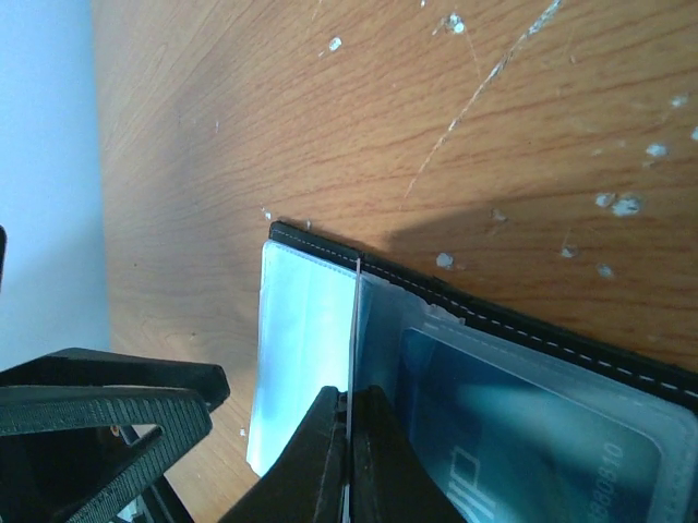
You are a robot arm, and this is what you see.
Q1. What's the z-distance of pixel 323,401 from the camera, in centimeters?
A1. ~8 cm

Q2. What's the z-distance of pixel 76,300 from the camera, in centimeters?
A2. ~58 cm

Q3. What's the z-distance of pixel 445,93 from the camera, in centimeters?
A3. ~10 cm

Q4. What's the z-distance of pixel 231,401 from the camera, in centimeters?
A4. ~23 cm

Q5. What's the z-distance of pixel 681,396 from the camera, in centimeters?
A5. ~6 cm

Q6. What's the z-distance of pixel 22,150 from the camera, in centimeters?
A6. ~55 cm

